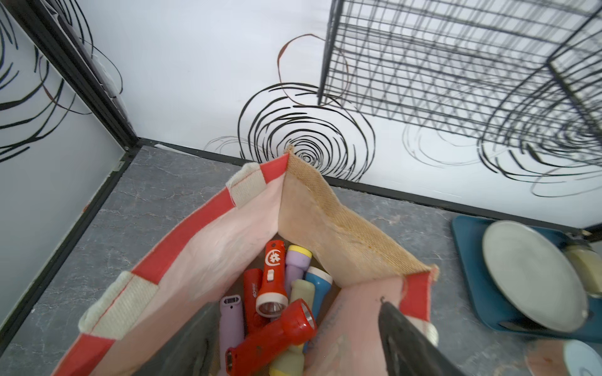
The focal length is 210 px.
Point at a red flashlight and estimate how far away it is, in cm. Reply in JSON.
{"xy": [293, 329], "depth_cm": 25.2}
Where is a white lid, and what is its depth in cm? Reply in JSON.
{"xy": [312, 269], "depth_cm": 36.1}
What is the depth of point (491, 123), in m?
0.37
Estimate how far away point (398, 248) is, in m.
0.19
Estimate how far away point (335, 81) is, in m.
0.36
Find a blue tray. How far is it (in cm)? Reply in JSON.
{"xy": [494, 310], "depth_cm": 40.8}
